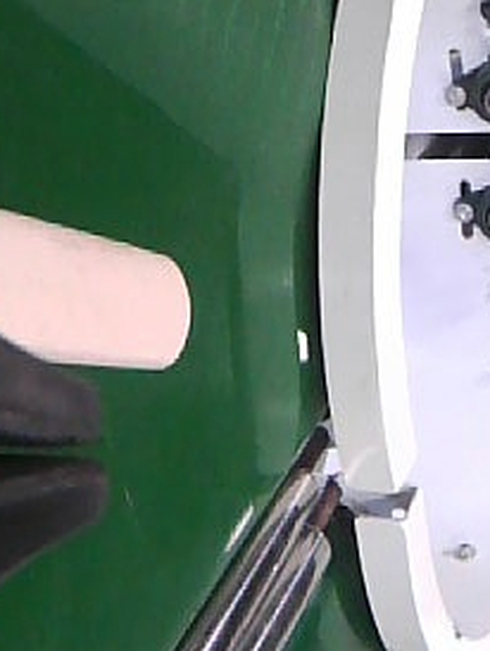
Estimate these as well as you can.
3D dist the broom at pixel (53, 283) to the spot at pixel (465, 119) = 821 mm
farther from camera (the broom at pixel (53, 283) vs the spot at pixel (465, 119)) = The spot at pixel (465, 119)
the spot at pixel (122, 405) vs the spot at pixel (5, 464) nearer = The spot at pixel (5, 464)
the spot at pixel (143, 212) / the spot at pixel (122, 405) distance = 77 mm
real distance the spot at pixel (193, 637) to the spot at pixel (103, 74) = 252 mm
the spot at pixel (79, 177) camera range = 438 mm
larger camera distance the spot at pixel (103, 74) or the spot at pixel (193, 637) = The spot at pixel (193, 637)
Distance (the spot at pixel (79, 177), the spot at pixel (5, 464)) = 345 mm
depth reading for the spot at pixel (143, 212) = 479 mm
